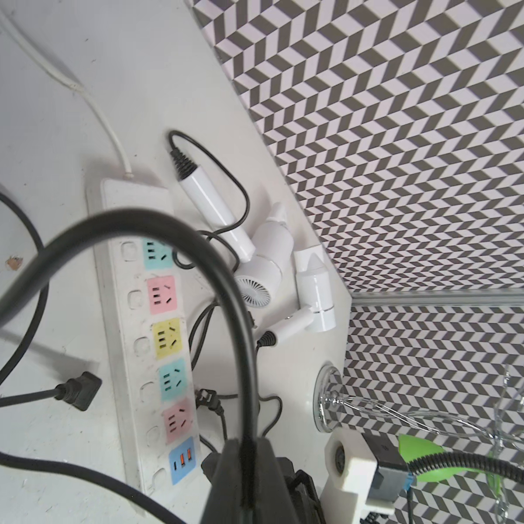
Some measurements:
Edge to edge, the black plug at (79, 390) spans 26 millimetres.
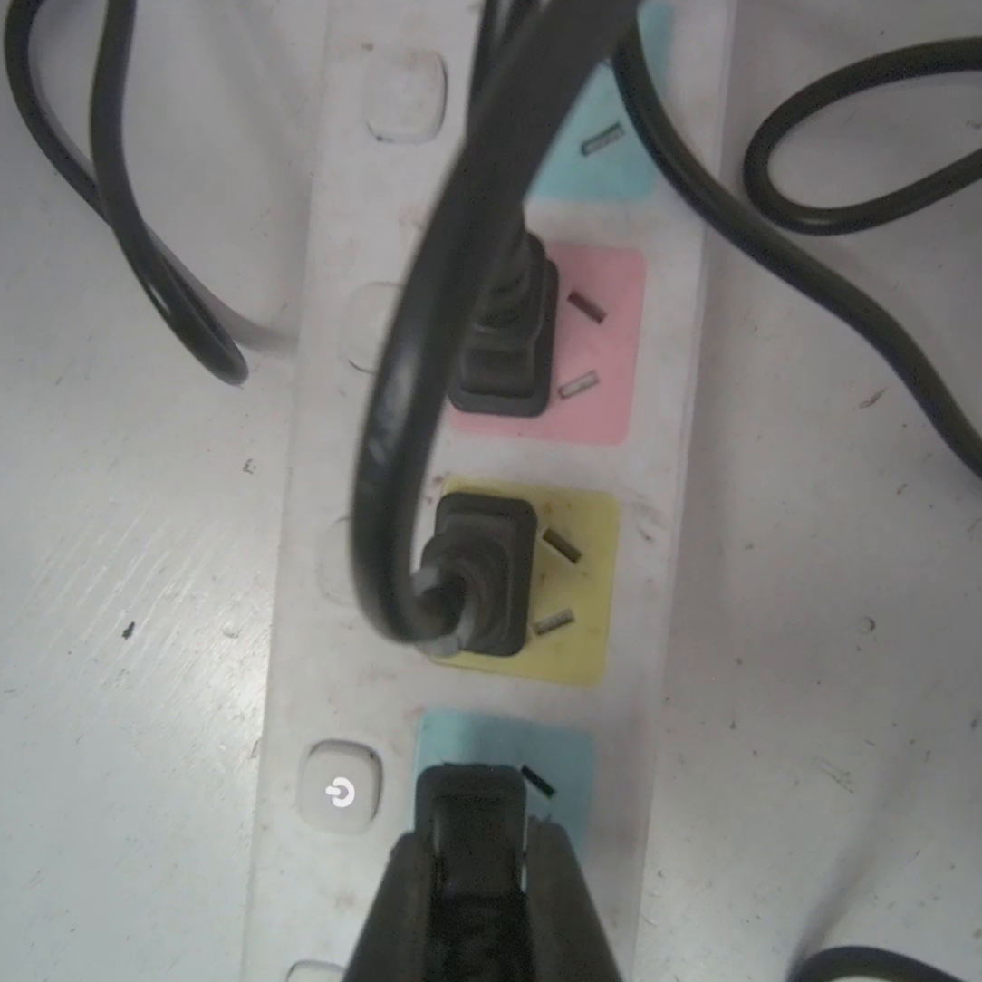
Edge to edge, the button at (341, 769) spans 17 millimetres.
